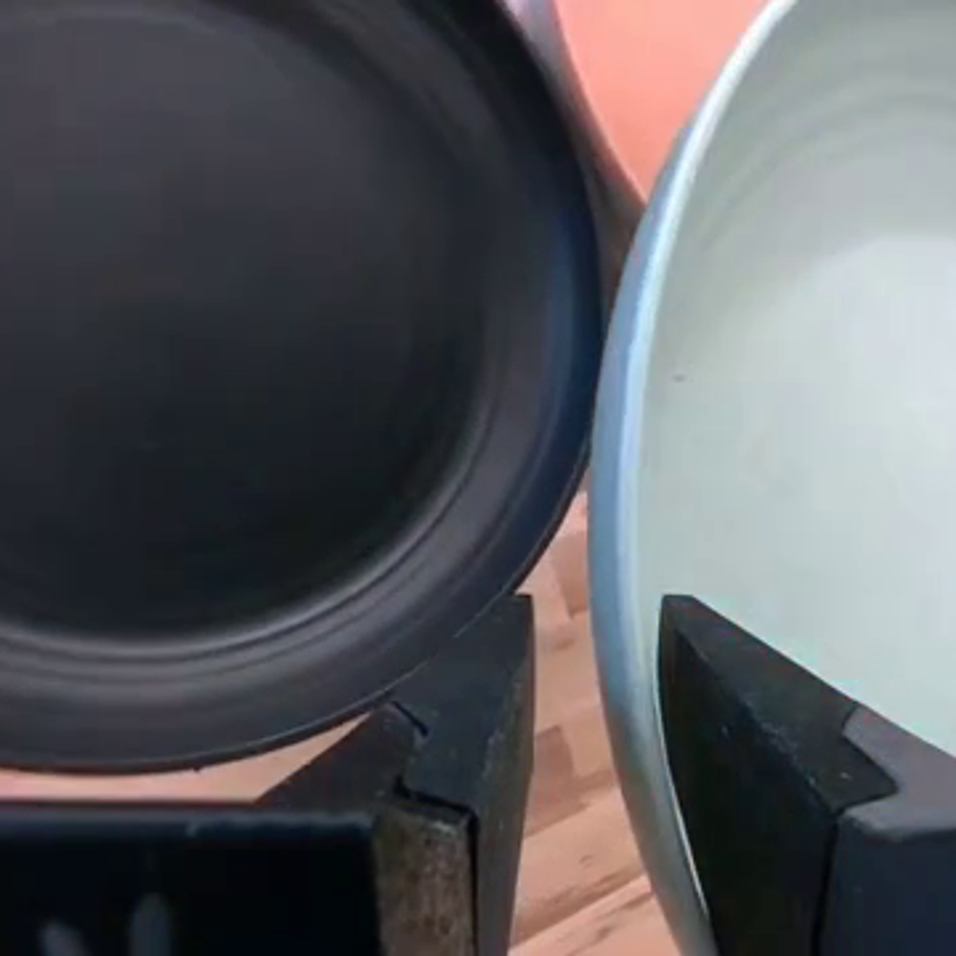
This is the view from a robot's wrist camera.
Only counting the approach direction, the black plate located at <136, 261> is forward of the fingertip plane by 8.1 centimeters.
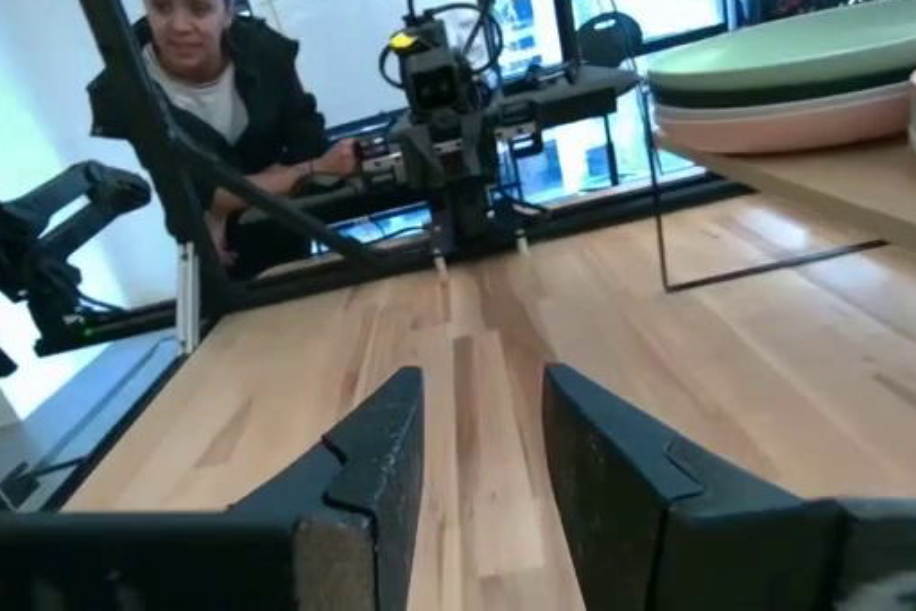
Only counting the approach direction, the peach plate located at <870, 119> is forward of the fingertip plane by 20.5 centimeters.
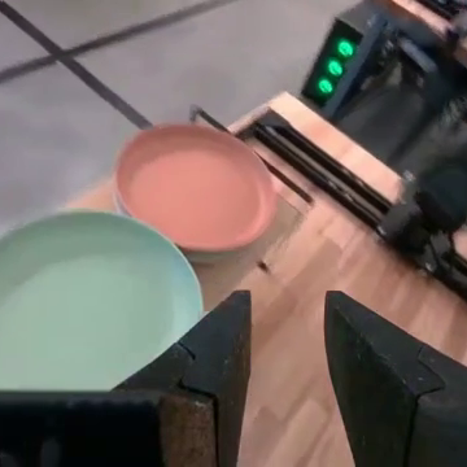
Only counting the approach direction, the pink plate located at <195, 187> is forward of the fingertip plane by 39.6 centimeters.
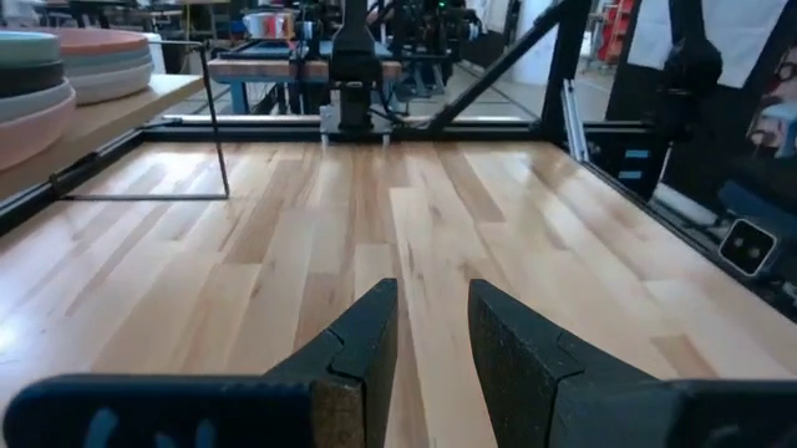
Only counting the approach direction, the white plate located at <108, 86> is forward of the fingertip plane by 23.2 centimeters.
